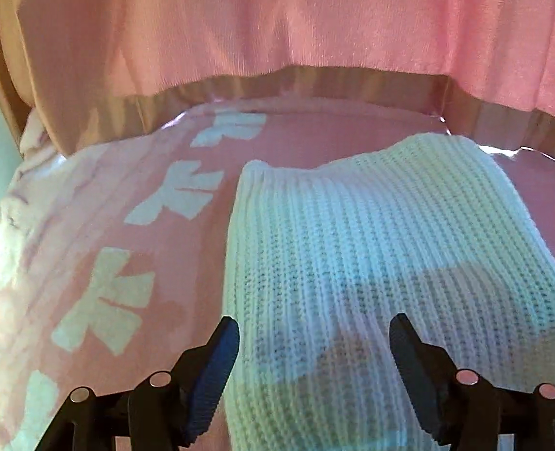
So how far away from us is the spot at pixel (x=440, y=163) in this picture?
[A] 35 mm
[B] 198 mm
[C] 111 mm
[D] 62 mm

B

What's the spatial distance between the spot at pixel (x=69, y=135) and the spot at pixel (x=152, y=39)?
[A] 200 mm
[B] 364 mm

A

Using depth, how far is the spot at pixel (x=338, y=98) from the spot at pixel (x=342, y=320)?
[A] 566 mm
[B] 364 mm

B

How much further from the lens than the spot at pixel (x=152, y=39) is the spot at pixel (x=69, y=135)?
[A] 54 mm
[B] 110 mm

A

How far is the spot at pixel (x=342, y=320) from me, looking through this camera?
[A] 138 mm
[B] 33 mm
[C] 68 mm
[D] 282 mm

A

I want to know how far the spot at pixel (x=185, y=344) is from the camera.
[A] 104 mm
[B] 198 mm

B

What's the distance from my viewpoint to the spot at pixel (x=338, y=98)?
[A] 410 mm
[B] 995 mm
[C] 263 mm
[D] 639 mm

A

Is the separation between the spot at pixel (x=504, y=60) and the camera under 200 mm?
[A] No
[B] Yes

A

